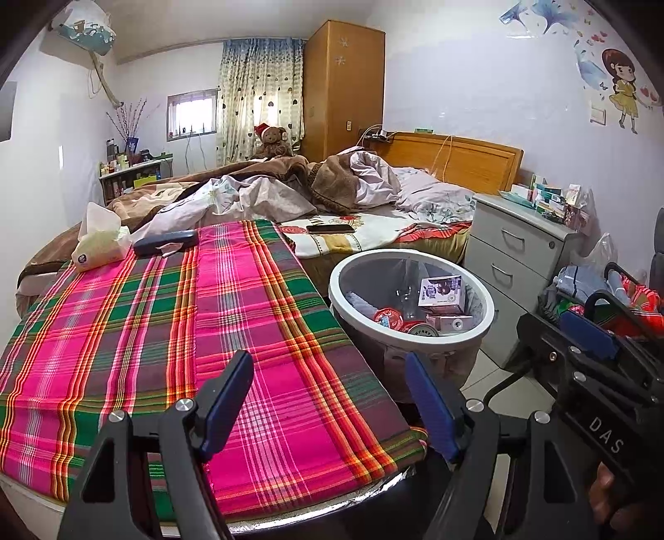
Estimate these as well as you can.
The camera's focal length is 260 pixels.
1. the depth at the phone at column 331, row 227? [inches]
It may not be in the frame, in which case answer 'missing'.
34.3 inches
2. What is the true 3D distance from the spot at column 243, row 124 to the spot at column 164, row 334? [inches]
105.0 inches
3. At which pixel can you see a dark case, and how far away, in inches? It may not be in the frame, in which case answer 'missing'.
column 165, row 242, 16.5 inches
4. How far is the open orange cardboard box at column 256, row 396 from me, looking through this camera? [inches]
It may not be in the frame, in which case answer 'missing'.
missing
